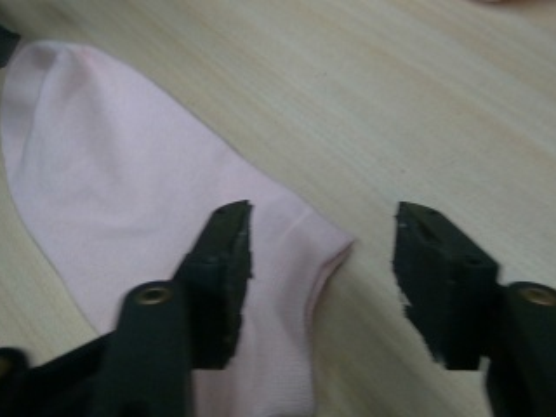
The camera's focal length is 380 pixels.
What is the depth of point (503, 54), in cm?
15.3
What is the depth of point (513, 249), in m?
0.13
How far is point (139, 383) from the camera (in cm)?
4.9
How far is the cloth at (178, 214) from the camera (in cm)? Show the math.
Actual size ≈ 8.1 cm
Edge pixels: (94, 324), (230, 148)
Size in the image = sqrt((230 - 94)^2 + (324 - 148)^2) = 222 px
Depth = focal length * actual size / size in the image = 380 * 8.1 / 222 = 13.9 cm
